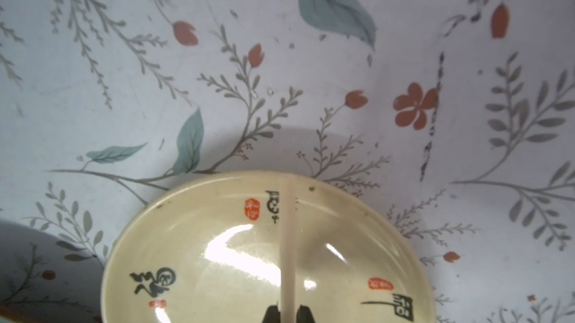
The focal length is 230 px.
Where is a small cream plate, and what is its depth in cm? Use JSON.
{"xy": [211, 310], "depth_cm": 12.2}
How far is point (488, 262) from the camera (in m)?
0.11
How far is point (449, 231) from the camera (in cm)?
10.7
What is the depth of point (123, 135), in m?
0.10
